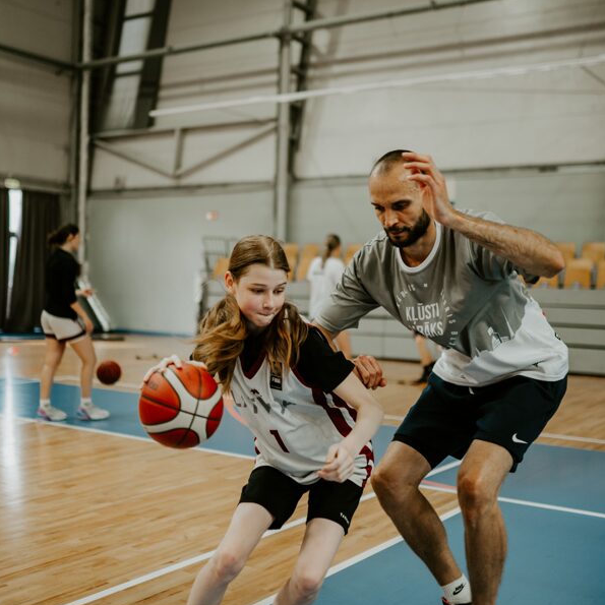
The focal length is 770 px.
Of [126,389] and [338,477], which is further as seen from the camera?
[126,389]

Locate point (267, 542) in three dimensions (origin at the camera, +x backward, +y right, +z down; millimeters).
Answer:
(-3806, -171, 1185)

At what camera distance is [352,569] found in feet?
11.2

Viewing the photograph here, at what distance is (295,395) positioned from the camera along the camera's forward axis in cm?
257

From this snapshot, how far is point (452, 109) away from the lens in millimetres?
13949

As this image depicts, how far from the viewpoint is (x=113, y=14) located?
18064mm

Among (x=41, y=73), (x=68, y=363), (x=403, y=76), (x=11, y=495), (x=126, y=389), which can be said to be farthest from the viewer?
(x=41, y=73)

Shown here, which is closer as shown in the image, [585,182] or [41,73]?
[585,182]

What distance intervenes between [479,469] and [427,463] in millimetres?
379

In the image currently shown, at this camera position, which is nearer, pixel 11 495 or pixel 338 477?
pixel 338 477

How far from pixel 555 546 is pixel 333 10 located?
531 inches

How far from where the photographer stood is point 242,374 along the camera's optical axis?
2.62 meters

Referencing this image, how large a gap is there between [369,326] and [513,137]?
13.6 feet

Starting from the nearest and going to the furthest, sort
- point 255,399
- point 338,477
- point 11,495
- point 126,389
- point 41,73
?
point 338,477
point 255,399
point 11,495
point 126,389
point 41,73

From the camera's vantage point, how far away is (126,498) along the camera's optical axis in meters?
4.54

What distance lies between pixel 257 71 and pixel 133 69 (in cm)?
334

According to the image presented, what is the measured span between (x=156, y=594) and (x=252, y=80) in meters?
14.4

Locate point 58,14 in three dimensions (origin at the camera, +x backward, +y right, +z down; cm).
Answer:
(-1769, -560, -660)

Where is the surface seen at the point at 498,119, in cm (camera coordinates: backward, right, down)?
(-1350, 344, -321)

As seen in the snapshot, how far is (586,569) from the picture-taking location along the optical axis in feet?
11.3

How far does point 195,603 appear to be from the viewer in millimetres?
2392

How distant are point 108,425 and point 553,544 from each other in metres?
4.15

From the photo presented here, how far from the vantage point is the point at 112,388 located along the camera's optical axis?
8.87m
